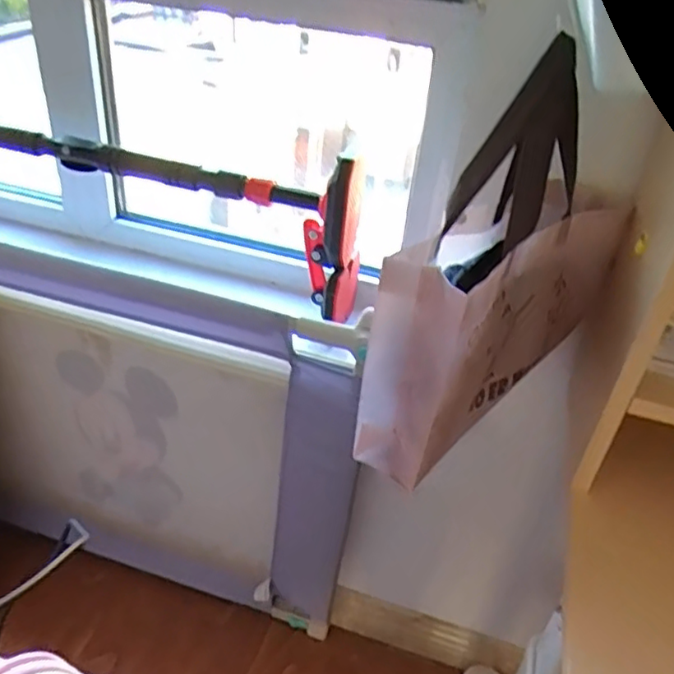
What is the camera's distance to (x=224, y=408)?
3.107 ft

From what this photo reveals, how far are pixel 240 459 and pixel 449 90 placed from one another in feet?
2.046

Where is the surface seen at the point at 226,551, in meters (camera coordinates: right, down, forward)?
(-0.196, 0.380, 1.114)

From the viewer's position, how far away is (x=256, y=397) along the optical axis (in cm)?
90.4

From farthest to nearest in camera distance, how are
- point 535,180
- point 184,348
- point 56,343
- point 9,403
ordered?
1. point 9,403
2. point 56,343
3. point 184,348
4. point 535,180

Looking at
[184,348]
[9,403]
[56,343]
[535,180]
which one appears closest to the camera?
[535,180]

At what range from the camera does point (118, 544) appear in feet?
3.860

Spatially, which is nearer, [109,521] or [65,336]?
[65,336]

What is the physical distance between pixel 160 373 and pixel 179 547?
389mm

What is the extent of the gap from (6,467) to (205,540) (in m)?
0.396

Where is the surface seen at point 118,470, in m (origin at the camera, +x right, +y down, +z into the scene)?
(-0.381, 0.233, 1.099)

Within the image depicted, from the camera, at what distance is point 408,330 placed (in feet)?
1.616

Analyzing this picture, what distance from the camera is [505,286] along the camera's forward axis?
20.66 inches

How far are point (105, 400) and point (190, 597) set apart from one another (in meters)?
0.416

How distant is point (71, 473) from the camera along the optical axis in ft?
3.742

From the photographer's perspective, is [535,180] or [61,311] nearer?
[535,180]

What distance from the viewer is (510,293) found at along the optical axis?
1.821 ft

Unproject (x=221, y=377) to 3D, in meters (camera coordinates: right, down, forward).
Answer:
(-0.165, 0.058, 0.903)

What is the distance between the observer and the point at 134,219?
1054mm

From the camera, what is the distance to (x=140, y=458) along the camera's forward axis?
1.068 meters

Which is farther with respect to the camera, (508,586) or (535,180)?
(508,586)

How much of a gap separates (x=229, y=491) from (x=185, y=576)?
236 mm

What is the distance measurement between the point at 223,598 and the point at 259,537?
0.166 metres
